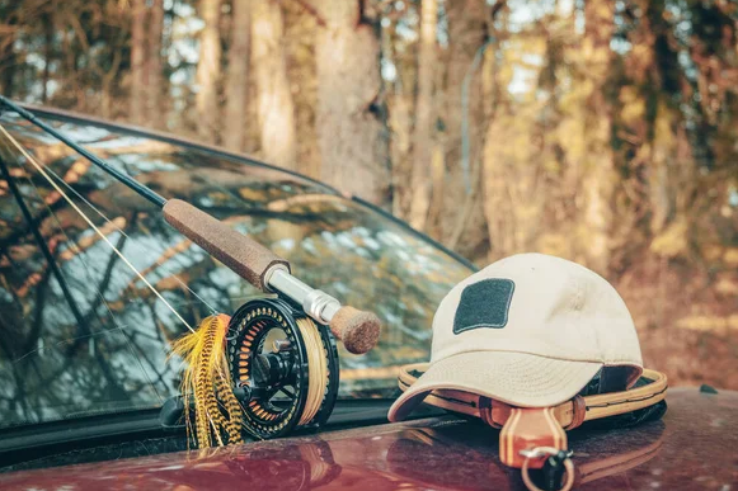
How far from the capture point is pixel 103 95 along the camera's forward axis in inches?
573

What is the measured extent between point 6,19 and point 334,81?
8.19 meters

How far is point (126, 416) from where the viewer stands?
68.7 inches

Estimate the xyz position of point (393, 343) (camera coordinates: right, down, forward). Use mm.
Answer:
(71, 290, 2501)

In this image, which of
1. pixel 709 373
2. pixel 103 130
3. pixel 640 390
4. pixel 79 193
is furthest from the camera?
pixel 709 373

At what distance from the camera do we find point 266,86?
10.8 metres

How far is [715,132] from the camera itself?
34.6 ft

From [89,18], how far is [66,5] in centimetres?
176

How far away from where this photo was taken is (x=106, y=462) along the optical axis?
131 centimetres

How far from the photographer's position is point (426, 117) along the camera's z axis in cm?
1434

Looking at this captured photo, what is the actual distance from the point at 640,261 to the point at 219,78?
25.7 ft

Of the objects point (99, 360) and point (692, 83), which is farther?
point (692, 83)

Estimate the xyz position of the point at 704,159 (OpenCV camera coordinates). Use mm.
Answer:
(4328, -1115, 10911)

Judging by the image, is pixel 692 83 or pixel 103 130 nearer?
pixel 103 130

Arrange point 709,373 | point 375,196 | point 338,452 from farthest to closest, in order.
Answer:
point 709,373, point 375,196, point 338,452

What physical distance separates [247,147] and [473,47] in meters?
5.32

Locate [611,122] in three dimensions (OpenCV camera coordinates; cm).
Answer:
(340, -172, 1183)

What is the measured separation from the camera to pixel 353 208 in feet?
9.68

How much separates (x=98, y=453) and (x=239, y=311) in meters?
0.37

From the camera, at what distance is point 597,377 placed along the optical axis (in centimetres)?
164

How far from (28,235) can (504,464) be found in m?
1.26

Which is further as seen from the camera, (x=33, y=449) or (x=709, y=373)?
(x=709, y=373)

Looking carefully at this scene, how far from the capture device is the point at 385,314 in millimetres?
2631
